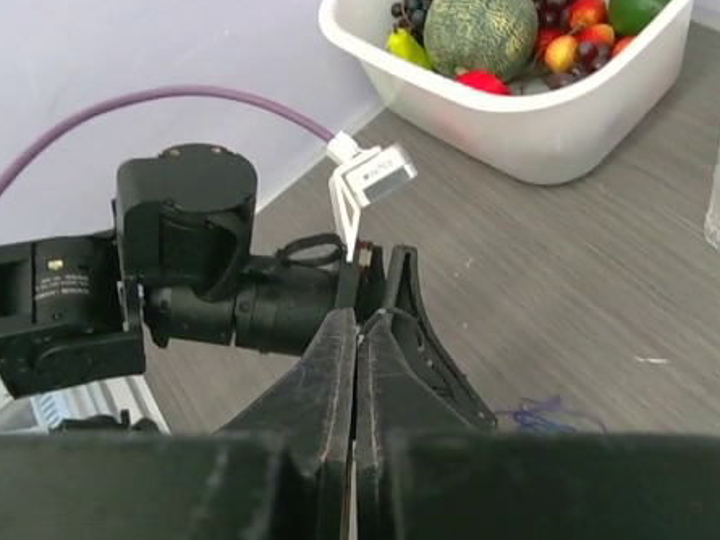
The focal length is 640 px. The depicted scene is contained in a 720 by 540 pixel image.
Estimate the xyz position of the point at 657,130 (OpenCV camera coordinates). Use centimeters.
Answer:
(29.2, -13.7, 61.1)

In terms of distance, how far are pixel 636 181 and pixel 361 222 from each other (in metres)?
0.28

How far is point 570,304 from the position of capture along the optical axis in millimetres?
553

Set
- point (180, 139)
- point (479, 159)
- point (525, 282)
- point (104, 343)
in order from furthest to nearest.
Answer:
1. point (180, 139)
2. point (479, 159)
3. point (525, 282)
4. point (104, 343)

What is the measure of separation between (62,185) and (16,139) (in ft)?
0.22

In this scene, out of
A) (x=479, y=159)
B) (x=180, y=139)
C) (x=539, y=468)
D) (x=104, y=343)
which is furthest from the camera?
(x=180, y=139)

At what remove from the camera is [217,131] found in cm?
73.7

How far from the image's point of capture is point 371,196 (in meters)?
0.37

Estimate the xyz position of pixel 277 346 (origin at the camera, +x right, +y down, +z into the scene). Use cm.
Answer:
(-4.8, 4.5, 37.4)

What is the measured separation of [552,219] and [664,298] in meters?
0.13

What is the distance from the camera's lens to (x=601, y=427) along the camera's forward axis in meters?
0.49

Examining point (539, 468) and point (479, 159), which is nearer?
point (539, 468)

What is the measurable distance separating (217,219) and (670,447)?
0.957ft

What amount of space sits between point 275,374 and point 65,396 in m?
0.26

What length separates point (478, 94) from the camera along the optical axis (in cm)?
51.6

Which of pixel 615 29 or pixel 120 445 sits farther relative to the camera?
pixel 615 29

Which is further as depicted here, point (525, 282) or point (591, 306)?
point (525, 282)

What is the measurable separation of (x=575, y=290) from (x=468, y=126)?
178 millimetres

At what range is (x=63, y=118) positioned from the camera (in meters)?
0.63

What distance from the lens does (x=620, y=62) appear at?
489 mm

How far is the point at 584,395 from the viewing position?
1.671ft

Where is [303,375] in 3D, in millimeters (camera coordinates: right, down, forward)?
(-9, 17, 105)

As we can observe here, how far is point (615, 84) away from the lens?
1.669 ft
